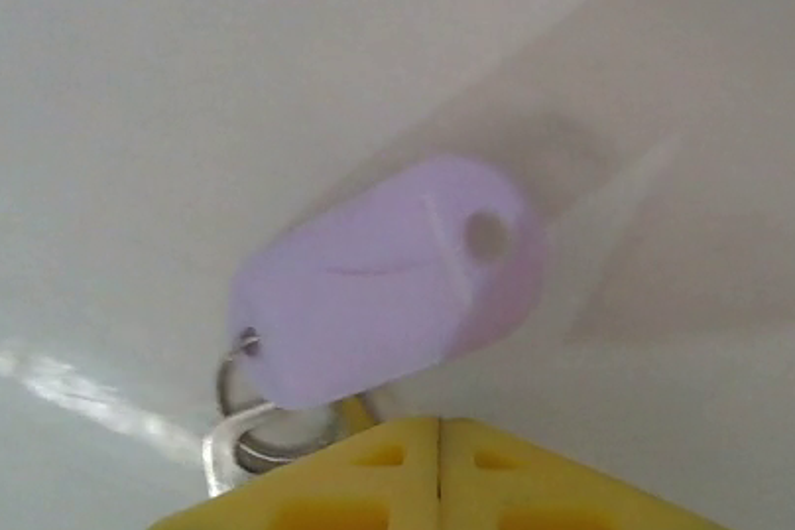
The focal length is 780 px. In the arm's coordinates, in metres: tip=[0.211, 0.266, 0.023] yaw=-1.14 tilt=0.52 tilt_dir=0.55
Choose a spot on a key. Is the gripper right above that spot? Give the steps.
Key: at (390, 280)
Where the gripper would land: (449, 430)
Error right in the image: about -0.008 m
Error up in the image: about 0.020 m
Image right, in the arm's axes = (cos(yaw), sin(yaw)) = (cos(-1.14), sin(-1.14)) = (0.418, -0.909)
Image up, in the arm's axes = (-sin(yaw), cos(yaw)) = (0.909, 0.418)
Move = error right * image right + error up * image up = -0.008 * (0.418, -0.909) + 0.020 * (0.909, 0.418) = (0.015, 0.016) m
New position = tip + move = (0.211, 0.266) + (0.015, 0.016) = (0.226, 0.282) m
Distance to move = sqrt(0.015^2 + 0.016^2) = 0.022 m
Lined up (within 0.02 m)? 0.022 >= 0.02, so no
